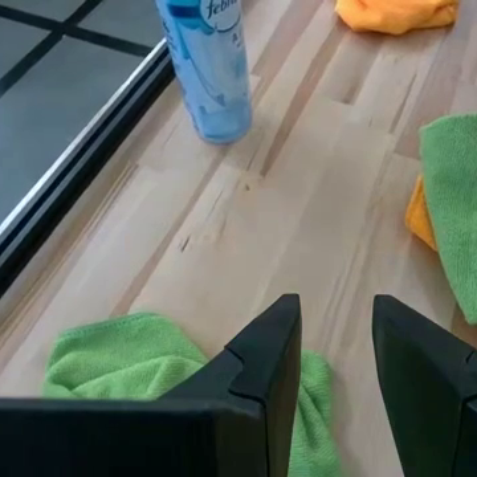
Q: What's the left-right and up-down distance between where the gripper is pointing and the crumpled green towel seen at (121, 365)?
a. left 0.132 metres, up 0.119 metres b. left 0.132 metres, down 0.119 metres c. right 0.132 metres, down 0.119 metres d. right 0.132 metres, up 0.119 metres
A: b. left 0.132 metres, down 0.119 metres
Q: The white-and-blue bottle seen at (207, 66): does the gripper go up or down in its camera picture to point straight at it?
a. down b. up
A: b. up
Q: What forward distance along the gripper's pointing direction separates the fingertips from the crumpled green towel seen at (121, 365)?
a. 0.144 metres b. 0.205 metres
A: a. 0.144 metres
Q: I need to center on the white-and-blue bottle seen at (207, 66). Shift left or right?
a. left b. right
A: a. left
Q: Tell me how much farther the gripper must advance to line up with the white-and-blue bottle seen at (207, 66).
a. 0.124 metres b. 0.252 metres
A: b. 0.252 metres
